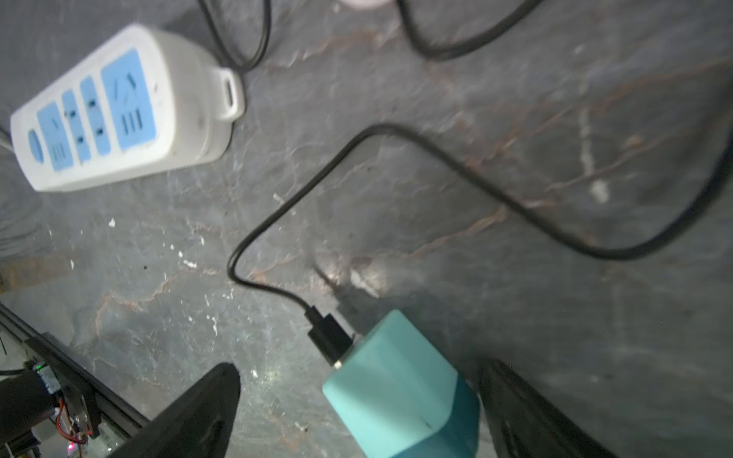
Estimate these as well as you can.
- which way in the cam pic up or down so the jaws face the longer white power strip at (138, 113)
- Up.
- Along the approach vector, what's the offset from the TCP to the longer white power strip at (138, 113) (cm)? Roughly is fine. Write numbers in words.
- Six centimetres.
- What lateral offset separates the longer white power strip at (138, 113) from the gripper's fingertips (cm)? Roughly is fine. Write numbers in words.
- Left: ten centimetres.
